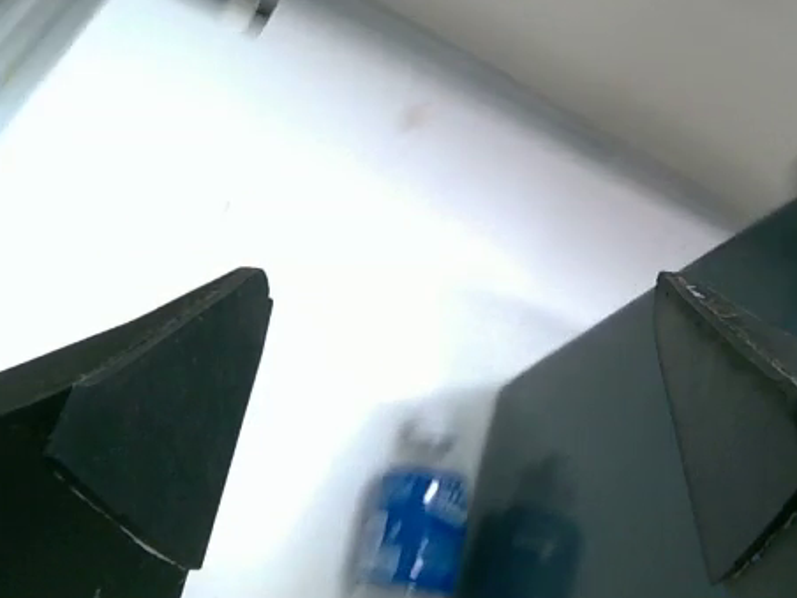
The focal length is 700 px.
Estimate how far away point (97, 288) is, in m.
0.451
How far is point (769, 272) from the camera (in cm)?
29.0
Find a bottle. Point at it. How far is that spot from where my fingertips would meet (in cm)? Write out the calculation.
Where the fingertips would meet: pixel (457, 285), depth ≈ 14.9 cm
Bottle: pixel (411, 549), depth ≈ 42.3 cm
Ahead = object depth - fingertip depth = 42.3 - 14.9 = 27.4 cm
Right of the fingertips ≈ -3.8 cm
Down from the fingertips ≈ 19.3 cm
Total distance = √(ahead² + right² + down²) = √(27.4² + (-3.8)² + 19.3²) = 33.7 cm
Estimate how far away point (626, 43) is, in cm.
64.5
